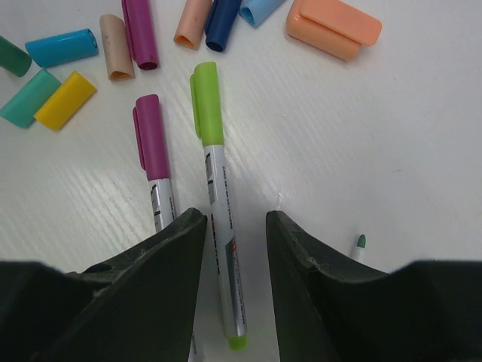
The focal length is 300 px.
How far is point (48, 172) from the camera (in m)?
0.149
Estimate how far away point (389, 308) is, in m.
0.037
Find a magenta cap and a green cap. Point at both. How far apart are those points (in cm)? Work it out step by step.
Magenta cap: pixel (146, 112), depth: about 14.3 cm
Green cap: pixel (205, 87), depth: about 14.5 cm
Offset across the image: about 3.1 cm
Depth offset = 14.5 - 14.3 = 0.2 cm
Total distance = sqrt(offset across the image^2 + depth offset^2) = sqrt(3.1^2 + 0.2^2) = 3.1 cm
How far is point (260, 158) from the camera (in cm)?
15.4
